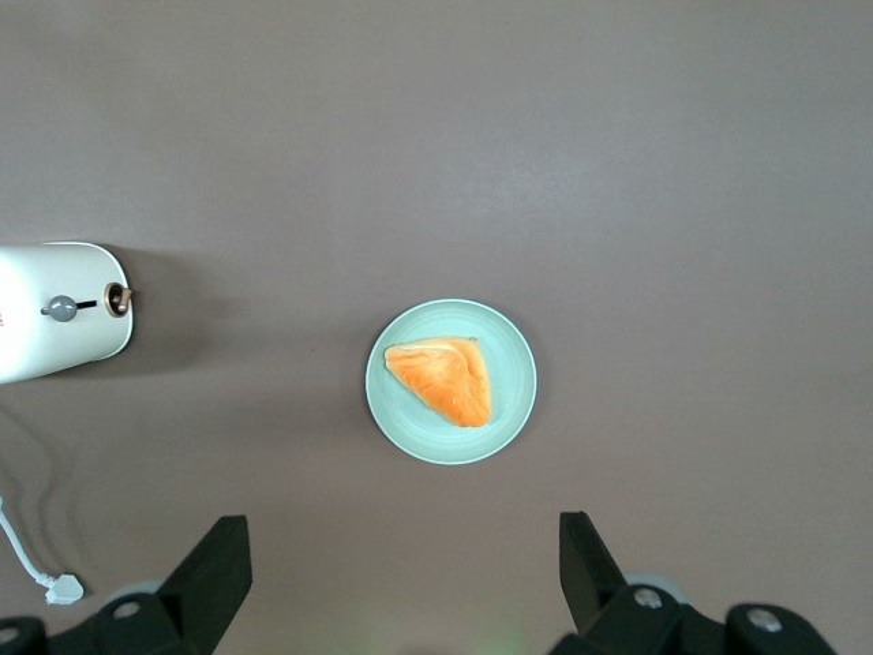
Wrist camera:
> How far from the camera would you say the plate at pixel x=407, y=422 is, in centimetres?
The camera is 63.3 cm from the plate at pixel x=407, y=422.
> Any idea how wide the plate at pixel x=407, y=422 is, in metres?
Maybe 0.200 m.
